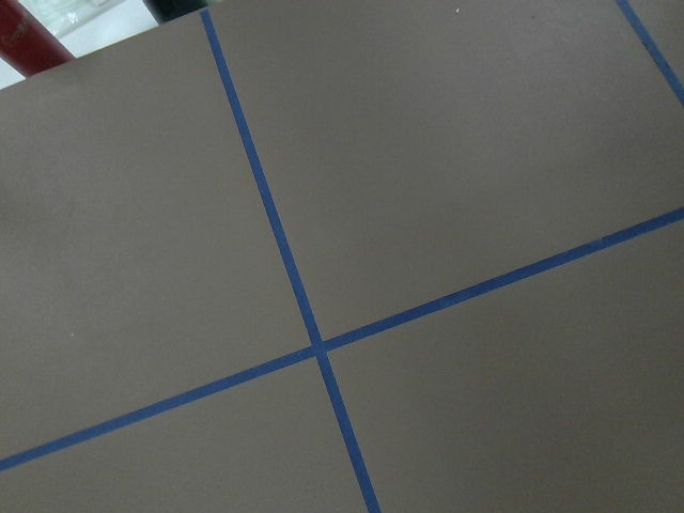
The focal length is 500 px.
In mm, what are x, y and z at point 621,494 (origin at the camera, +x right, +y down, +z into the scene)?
(220, 186, 391)

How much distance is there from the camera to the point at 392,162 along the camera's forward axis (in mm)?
478

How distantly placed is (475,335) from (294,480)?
0.647 ft

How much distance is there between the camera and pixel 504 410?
1.358 ft

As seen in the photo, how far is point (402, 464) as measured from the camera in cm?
41.3

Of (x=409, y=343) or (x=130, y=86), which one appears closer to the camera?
(x=409, y=343)

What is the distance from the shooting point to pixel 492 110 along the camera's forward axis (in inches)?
18.90

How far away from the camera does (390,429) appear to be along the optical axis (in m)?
0.42

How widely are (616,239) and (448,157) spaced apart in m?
0.17

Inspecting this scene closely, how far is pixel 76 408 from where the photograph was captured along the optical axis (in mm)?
453

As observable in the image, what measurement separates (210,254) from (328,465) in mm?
219

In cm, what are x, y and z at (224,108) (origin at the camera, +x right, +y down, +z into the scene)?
(-12.1, -15.6, 51.2)

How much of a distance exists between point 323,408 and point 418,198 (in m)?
0.21

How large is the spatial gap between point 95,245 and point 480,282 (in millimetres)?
371

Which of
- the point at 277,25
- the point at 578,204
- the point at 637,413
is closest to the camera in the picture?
the point at 637,413

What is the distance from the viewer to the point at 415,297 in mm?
443

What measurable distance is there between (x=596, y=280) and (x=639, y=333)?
0.06m

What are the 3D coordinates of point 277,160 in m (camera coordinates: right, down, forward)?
(-0.064, -0.098, 0.492)

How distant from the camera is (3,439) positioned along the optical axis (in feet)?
1.49

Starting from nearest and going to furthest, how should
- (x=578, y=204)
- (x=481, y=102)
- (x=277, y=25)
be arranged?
(x=578, y=204) < (x=481, y=102) < (x=277, y=25)

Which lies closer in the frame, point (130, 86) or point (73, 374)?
point (73, 374)

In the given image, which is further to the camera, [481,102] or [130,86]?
[130,86]

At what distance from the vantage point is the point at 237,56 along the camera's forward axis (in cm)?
52.6
